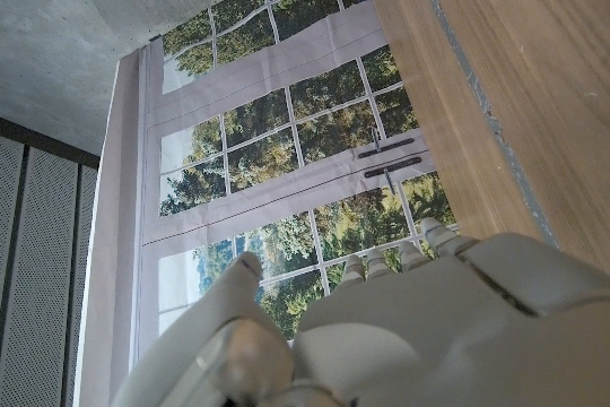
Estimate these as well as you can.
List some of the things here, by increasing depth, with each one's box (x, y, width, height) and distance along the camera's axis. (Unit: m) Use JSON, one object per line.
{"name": "window print backdrop", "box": [158, 173, 298, 166], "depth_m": 0.551}
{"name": "window print backdrop", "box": [159, 46, 259, 170], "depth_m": 0.646}
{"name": "window print backdrop", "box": [163, 0, 201, 94], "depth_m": 0.805}

